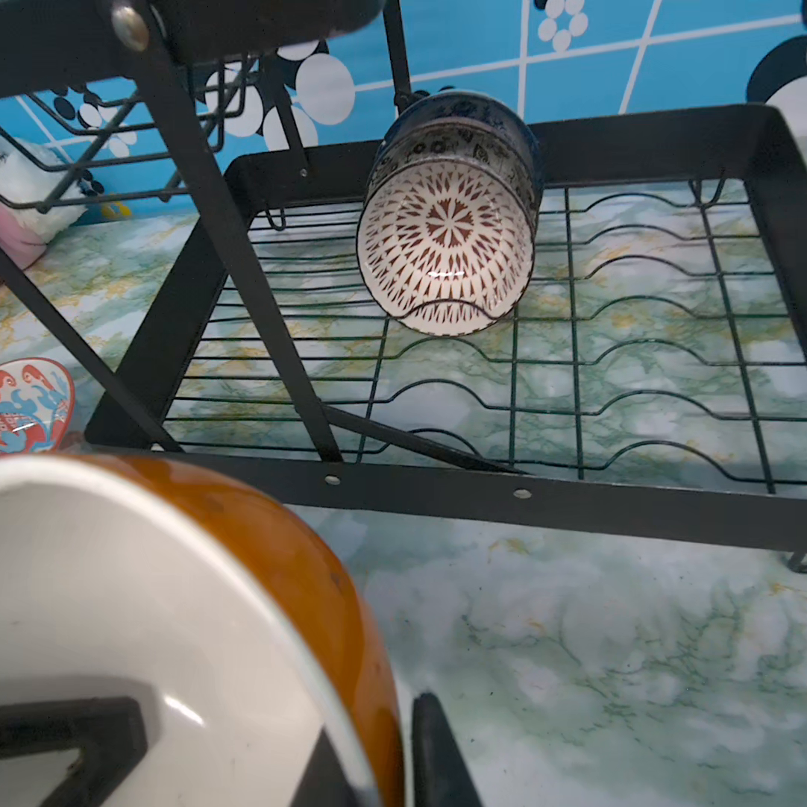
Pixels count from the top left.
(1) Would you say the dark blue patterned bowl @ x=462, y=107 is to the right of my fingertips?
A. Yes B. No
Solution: A.
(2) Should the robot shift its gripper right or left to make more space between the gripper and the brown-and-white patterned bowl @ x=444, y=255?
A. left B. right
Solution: A.
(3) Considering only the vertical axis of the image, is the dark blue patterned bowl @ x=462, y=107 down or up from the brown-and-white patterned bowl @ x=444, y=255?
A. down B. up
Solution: B.
